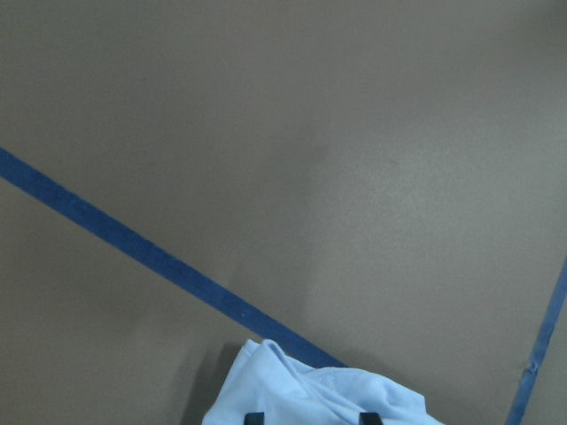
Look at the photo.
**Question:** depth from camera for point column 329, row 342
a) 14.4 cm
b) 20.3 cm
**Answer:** b)

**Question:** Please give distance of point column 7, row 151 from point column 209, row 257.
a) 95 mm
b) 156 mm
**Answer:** a)

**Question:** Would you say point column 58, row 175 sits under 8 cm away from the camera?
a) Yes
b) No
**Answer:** b)

